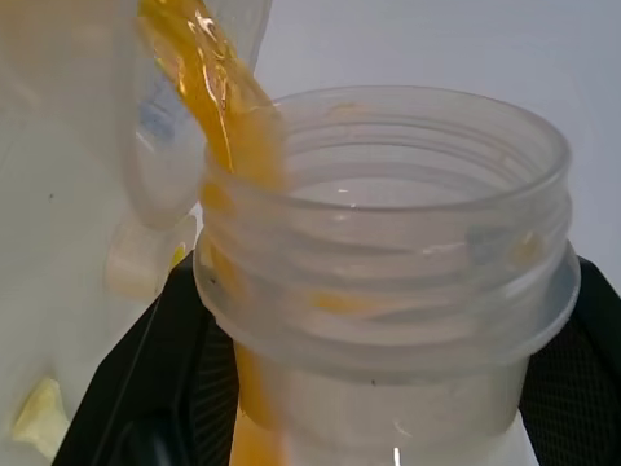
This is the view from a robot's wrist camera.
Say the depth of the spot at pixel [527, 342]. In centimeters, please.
~7.1cm
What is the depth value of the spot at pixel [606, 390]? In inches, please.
~2.6in
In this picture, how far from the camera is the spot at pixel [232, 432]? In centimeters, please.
~7.7cm
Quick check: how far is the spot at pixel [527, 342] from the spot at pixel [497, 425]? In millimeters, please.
~18mm
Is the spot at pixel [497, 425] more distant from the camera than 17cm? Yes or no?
No
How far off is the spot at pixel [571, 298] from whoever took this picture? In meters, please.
~0.073m
